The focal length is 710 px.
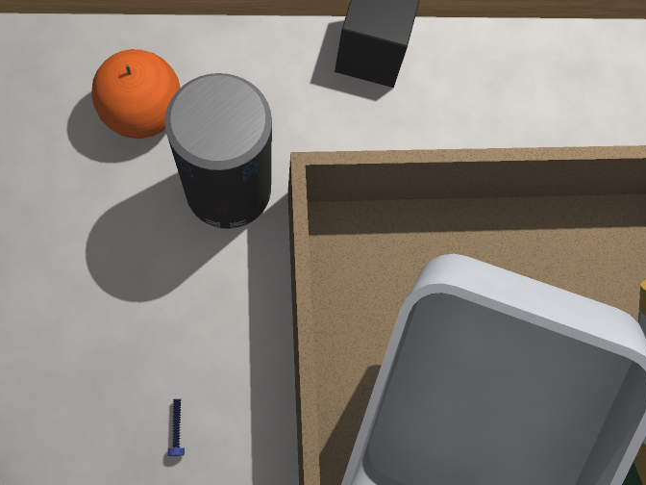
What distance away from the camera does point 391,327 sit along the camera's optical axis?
527 millimetres

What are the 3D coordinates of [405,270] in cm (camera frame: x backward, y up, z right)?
(-54.1, -2.1, 6.2)

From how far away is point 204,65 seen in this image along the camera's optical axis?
22.96 inches

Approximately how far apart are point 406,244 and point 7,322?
29.9cm

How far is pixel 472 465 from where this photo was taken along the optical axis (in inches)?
18.37

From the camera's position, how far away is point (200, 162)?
16.88 inches

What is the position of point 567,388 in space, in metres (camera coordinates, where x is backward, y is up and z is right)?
(-0.438, -0.089, 0.149)

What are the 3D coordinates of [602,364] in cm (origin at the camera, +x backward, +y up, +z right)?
(-42.8, -7.2, 16.6)

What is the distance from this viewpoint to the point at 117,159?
553mm

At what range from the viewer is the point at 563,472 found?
17.75 inches

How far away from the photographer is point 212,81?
44.3 centimetres

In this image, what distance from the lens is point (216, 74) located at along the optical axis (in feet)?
1.466

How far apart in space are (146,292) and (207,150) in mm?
145

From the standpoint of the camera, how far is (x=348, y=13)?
0.535 meters

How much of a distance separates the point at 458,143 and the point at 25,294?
0.353 metres

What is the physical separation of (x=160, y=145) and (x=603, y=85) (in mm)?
371

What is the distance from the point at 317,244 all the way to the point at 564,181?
0.191 meters
